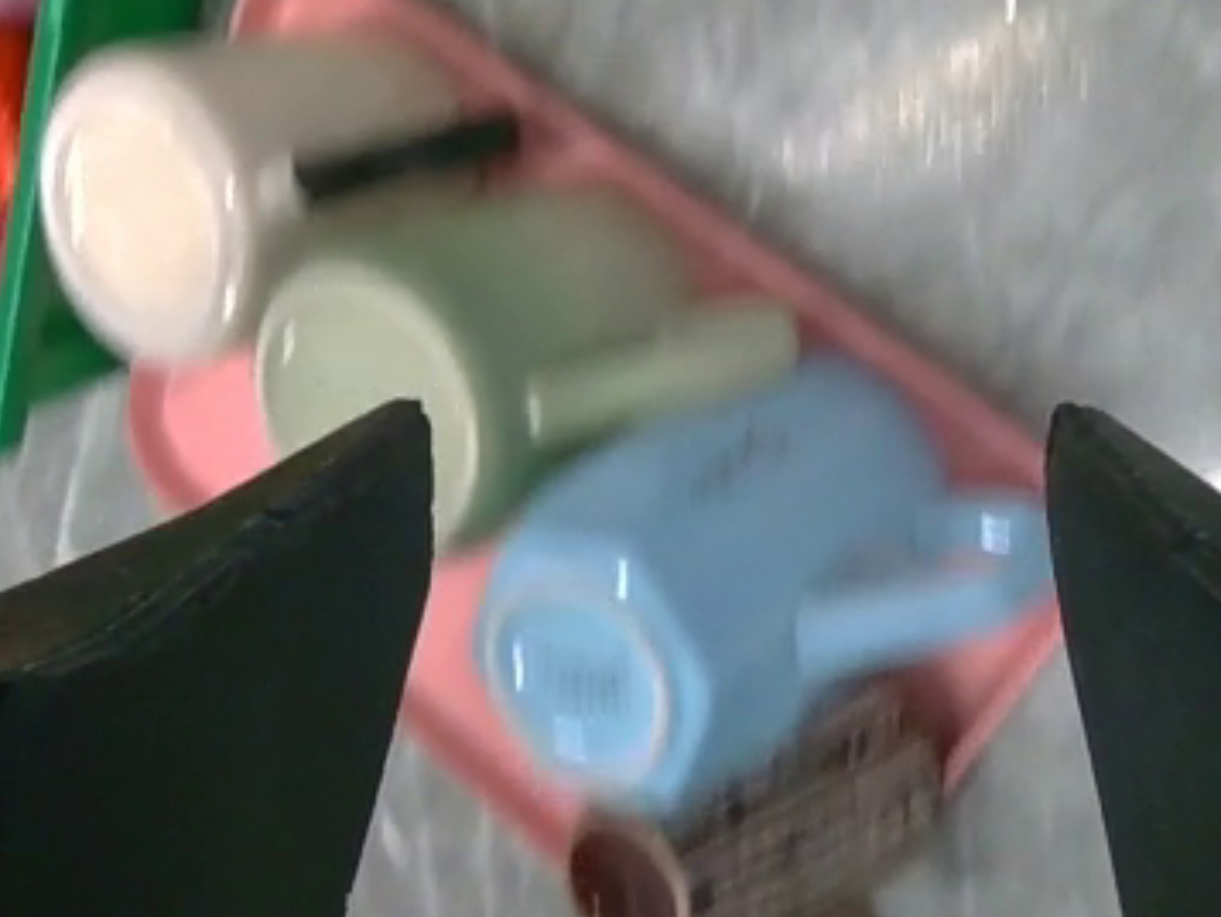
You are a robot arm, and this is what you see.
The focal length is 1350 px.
As the image shows it, is the green mug at (535, 313) left or right of the handle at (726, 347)? left
Is the measured width of the blue mug at (771, 549) above 6.4 inches? Answer yes or no. No.
Right or left? Which way must the pink tray at (193, 422) be moved for it to appear horizontally centred in the photo? right
